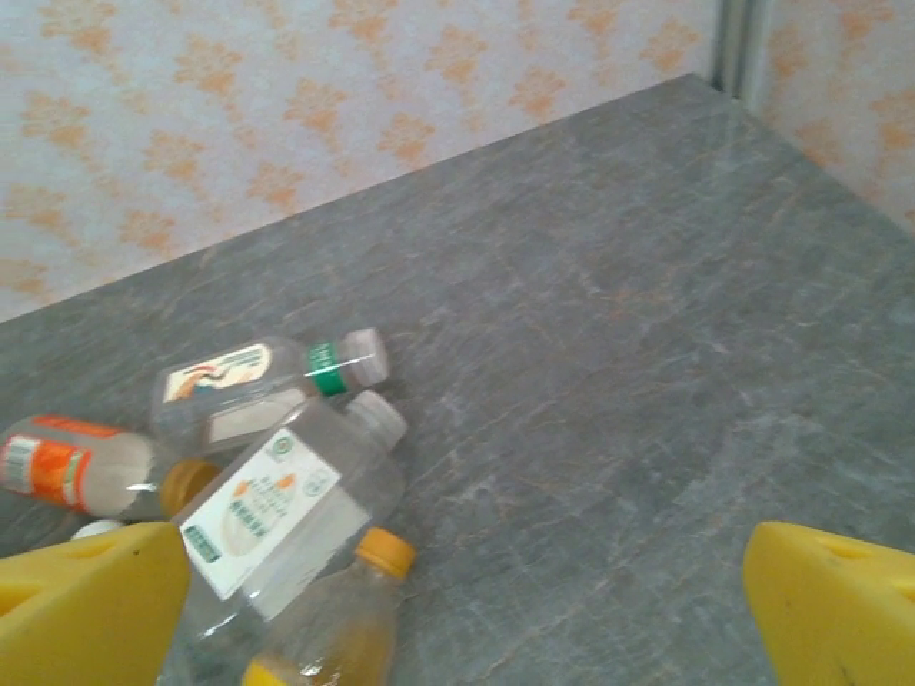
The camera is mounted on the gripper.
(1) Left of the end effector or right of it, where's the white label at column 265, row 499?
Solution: left
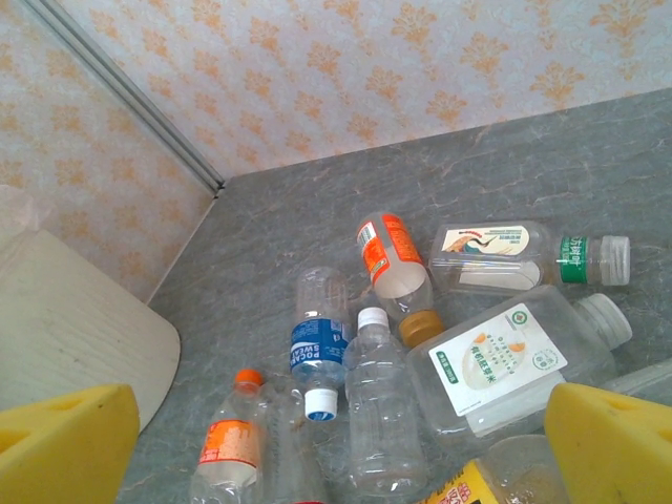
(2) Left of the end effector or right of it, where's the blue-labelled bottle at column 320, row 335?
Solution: left
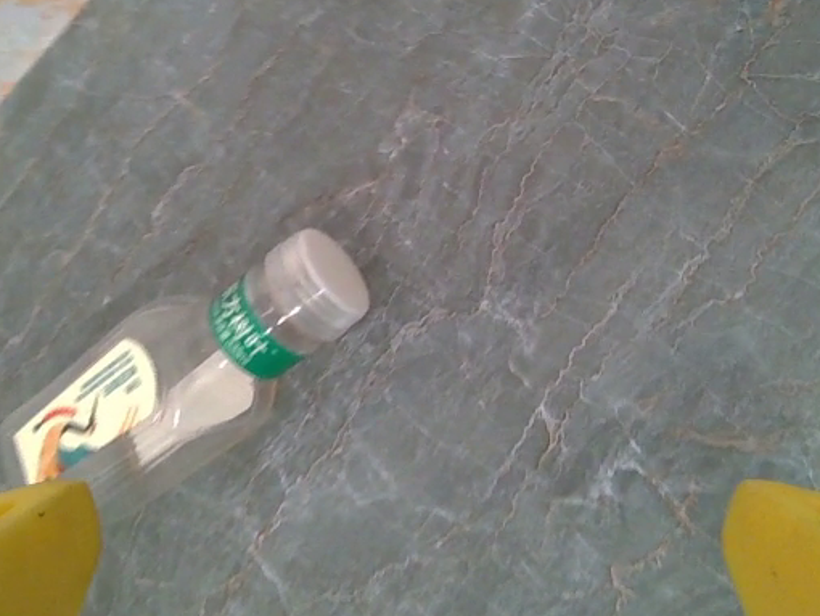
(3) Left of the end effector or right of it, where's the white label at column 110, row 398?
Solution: left
